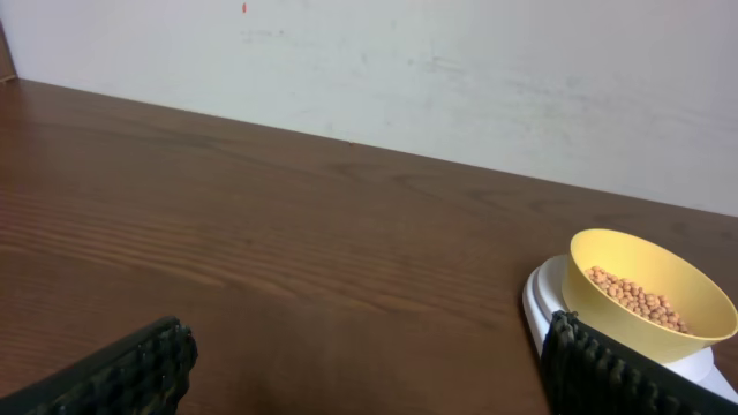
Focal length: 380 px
1. whats the distance to the scale @ [695, 368] from the gripper fingers
Give it in inches.
roughly 12.5 in
